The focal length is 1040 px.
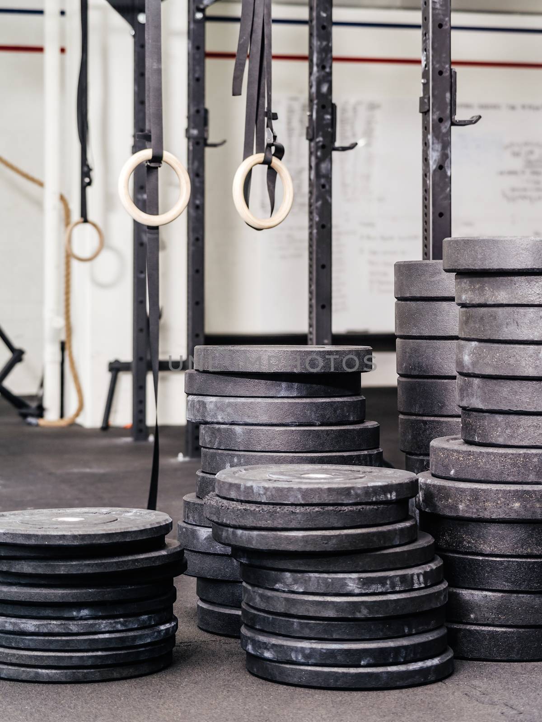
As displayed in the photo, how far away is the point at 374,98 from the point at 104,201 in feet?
7.63

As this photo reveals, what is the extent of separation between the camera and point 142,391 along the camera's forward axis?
6328 mm

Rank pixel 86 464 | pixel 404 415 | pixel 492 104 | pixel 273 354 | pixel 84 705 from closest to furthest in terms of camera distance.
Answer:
pixel 84 705 < pixel 273 354 < pixel 404 415 < pixel 86 464 < pixel 492 104

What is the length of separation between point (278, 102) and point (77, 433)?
278cm

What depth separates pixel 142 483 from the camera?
484 cm

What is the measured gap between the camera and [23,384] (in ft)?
29.8

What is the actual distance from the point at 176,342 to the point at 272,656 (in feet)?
14.9

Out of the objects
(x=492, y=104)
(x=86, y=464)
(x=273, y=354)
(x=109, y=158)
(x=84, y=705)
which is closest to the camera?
(x=84, y=705)

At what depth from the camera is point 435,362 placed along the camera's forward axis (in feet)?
10.1

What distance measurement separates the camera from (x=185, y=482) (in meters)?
4.91

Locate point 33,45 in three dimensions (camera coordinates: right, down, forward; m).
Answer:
(-2.04, -2.72, 8.92)

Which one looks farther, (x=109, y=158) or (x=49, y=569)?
(x=109, y=158)

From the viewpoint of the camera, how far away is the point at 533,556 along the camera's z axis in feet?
7.95

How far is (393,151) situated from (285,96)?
95cm

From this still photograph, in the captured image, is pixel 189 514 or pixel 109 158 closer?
pixel 189 514

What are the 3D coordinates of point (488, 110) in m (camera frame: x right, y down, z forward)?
(1.67, -1.92, 7.95)

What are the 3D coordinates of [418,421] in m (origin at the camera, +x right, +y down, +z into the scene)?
(0.45, 0.18, 3.13)

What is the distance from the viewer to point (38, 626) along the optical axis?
229 cm

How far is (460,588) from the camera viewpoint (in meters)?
2.48

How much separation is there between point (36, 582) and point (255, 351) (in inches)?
31.5

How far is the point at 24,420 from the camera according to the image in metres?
7.40

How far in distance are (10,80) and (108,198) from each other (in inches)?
111

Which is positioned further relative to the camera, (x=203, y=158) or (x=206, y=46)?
(x=206, y=46)
